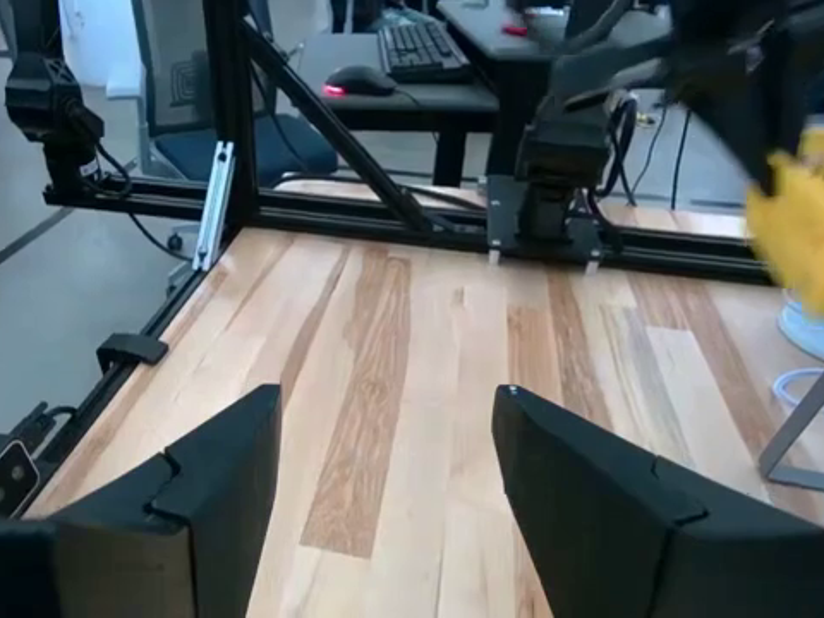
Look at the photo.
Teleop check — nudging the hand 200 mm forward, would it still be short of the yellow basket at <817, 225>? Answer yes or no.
No

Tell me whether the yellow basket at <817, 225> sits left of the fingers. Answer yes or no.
No

